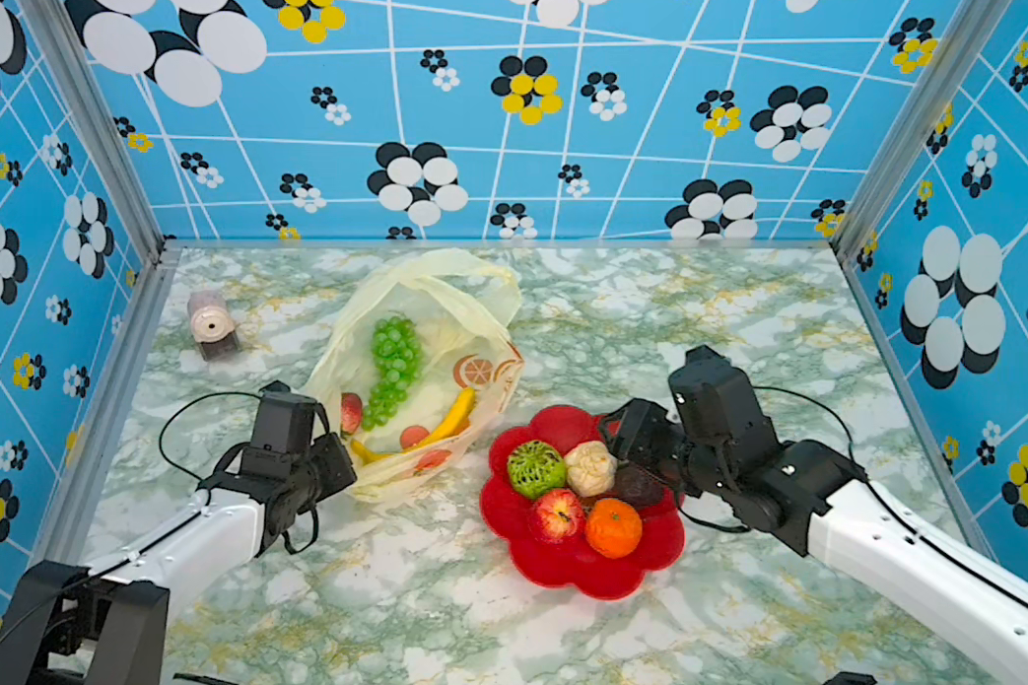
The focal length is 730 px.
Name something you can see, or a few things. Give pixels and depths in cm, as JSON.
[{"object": "small pink roll object", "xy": [210, 316], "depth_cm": 102.2}]
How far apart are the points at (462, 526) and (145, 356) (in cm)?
54.6
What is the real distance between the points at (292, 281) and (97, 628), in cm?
74.7
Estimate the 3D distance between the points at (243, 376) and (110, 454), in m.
0.20
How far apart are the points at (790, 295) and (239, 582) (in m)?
0.92
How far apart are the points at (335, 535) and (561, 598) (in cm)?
28.6
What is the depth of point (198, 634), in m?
0.84
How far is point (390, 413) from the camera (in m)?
1.01
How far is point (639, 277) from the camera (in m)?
1.19
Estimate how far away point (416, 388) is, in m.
1.05
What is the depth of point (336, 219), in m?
1.24
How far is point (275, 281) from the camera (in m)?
1.18
